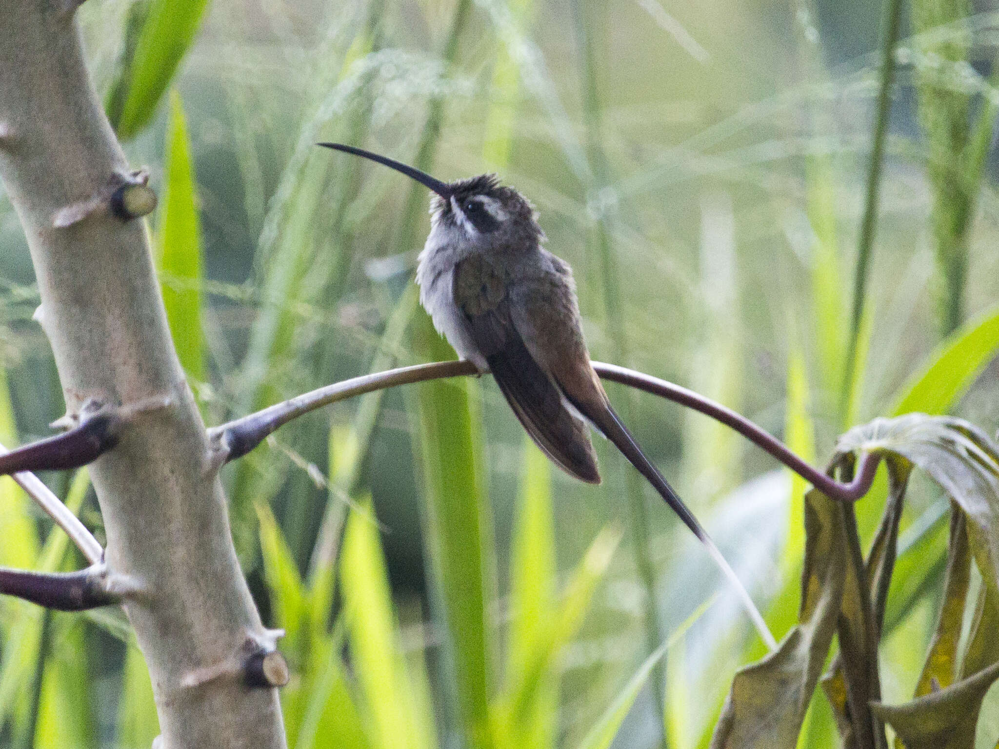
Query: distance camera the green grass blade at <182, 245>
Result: ~32.8 cm
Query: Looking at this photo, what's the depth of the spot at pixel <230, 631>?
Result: ~22.9 cm
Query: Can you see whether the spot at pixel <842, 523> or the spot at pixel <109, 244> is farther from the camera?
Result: the spot at pixel <842, 523>
